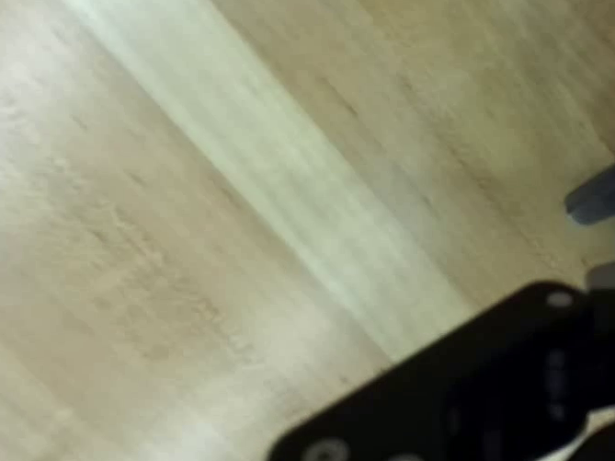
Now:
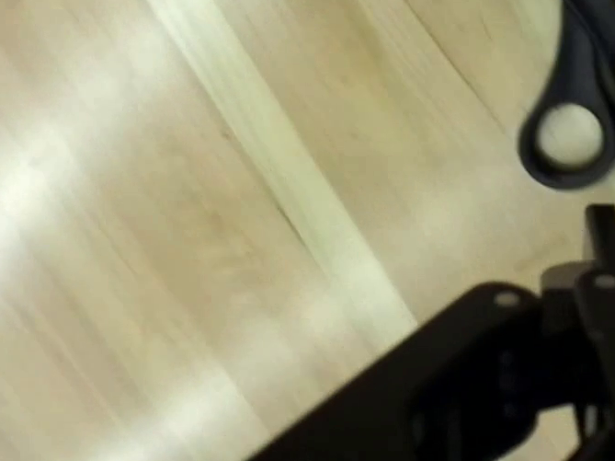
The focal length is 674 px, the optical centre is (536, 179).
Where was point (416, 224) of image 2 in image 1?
out of view
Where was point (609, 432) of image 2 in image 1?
on the gripper
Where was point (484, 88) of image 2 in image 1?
out of view
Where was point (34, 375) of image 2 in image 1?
out of view
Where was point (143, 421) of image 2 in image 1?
out of view
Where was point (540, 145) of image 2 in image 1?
out of view
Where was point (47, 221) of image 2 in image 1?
out of view
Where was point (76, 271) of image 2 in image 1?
out of view
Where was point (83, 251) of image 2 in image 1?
out of view
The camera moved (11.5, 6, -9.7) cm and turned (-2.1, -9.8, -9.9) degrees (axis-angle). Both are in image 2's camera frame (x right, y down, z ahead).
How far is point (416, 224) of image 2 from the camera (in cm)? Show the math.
Same point in image 1: out of view, so can't triangulate
Depth by eye ≈ 28.0 cm
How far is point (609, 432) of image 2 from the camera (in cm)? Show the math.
Same point in image 1: it moves with the camera, so can't triangulate
Depth by eye ≈ 8.7 cm
